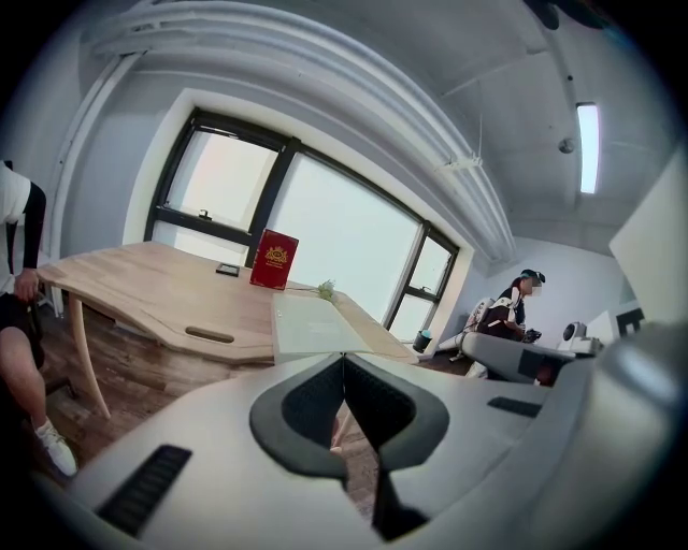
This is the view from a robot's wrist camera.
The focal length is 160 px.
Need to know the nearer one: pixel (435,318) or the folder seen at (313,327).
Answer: the folder seen at (313,327)
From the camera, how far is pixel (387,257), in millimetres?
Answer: around 1810 mm
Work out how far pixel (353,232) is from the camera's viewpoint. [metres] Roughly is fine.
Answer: around 1.56 m
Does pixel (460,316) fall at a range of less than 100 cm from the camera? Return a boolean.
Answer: false
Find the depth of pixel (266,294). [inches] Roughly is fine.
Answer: around 26 in
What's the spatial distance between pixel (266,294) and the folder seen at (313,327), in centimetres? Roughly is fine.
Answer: around 35 cm
